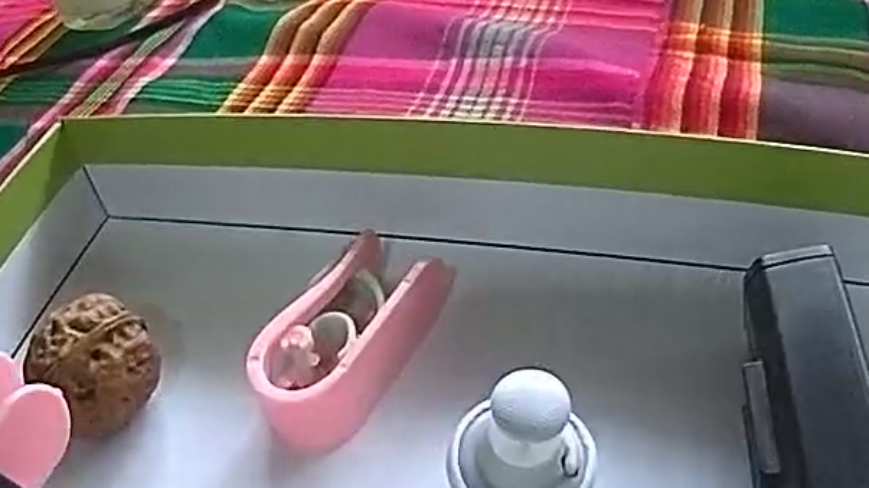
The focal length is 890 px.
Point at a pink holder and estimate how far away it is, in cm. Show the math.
Position in the image: (333, 405)
Endpoints: (294, 302), (396, 376)
Apparent span = sqrt((396 - 294)^2 + (376 - 302)^2) = 126 px
Actual span ≈ 2.5 cm
Depth = focal length * actual span / apparent span = 890 * 2.5 / 126 = 17.7 cm
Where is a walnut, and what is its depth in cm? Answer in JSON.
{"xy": [92, 347], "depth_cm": 17.1}
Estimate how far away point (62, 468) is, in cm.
18.0
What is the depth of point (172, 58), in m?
0.29
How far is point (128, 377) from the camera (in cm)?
17.4
